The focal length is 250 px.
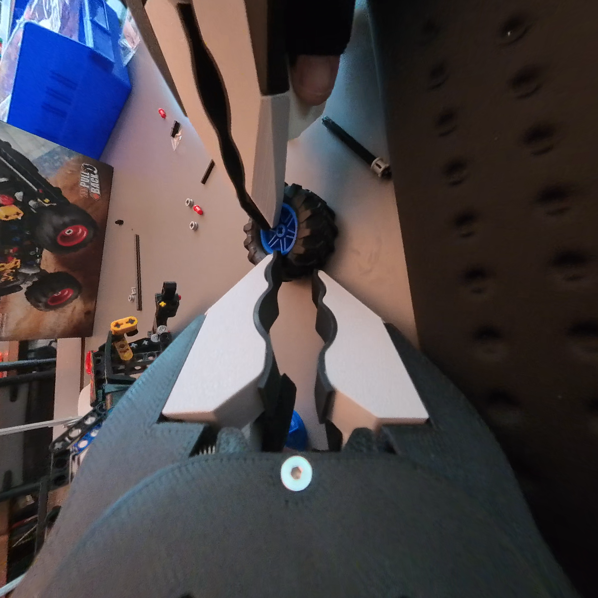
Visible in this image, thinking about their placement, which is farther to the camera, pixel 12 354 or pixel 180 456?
pixel 12 354

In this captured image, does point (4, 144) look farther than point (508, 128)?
Yes

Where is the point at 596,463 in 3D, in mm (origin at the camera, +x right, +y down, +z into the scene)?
(84, 46, 71)

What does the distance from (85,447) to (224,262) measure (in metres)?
0.144

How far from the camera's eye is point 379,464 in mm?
51

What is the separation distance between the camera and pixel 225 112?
12.2cm

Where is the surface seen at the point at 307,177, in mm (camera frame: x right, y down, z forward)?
(6, -79, 162)

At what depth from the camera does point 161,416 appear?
2.50 inches

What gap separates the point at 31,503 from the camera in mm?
1280

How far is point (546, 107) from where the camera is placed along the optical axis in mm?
82

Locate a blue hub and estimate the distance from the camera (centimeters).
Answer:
[281, 231], 14.9 centimeters

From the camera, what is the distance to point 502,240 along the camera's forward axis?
86mm

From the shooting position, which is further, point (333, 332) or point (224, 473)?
point (333, 332)

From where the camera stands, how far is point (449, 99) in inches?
3.88

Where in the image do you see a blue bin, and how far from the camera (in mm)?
(68, 87), 322 mm

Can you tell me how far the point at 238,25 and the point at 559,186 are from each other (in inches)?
4.61

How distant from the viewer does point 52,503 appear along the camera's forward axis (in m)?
0.128

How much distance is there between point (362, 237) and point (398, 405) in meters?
0.095

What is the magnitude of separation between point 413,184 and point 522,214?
4.0 centimetres
